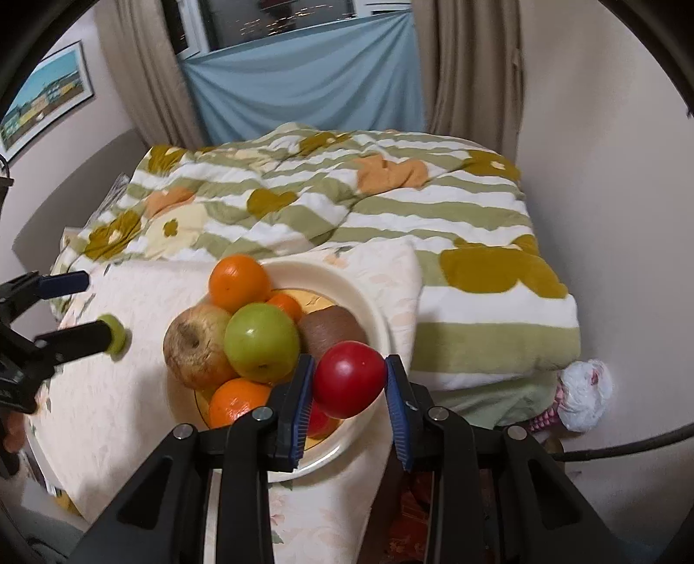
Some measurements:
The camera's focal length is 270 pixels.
For pixel column 139, row 432 versus pixel column 175, row 238, closer to the camera is pixel column 139, row 432.
Pixel column 289, row 281 lies at roughly 26.1cm from the camera.
The depth at pixel column 284, row 179 is 82.3cm.
Straight-line distance, pixel column 284, row 179 to pixel column 320, row 214: 33.5cm.
Of the two, pixel column 374, row 372 and pixel column 236, row 252, the farther is pixel column 236, row 252.
Going straight from pixel column 139, row 432 to pixel column 374, row 372 covers 26.9cm.
The camera sees pixel column 320, row 214 at a depth of 60.2cm.
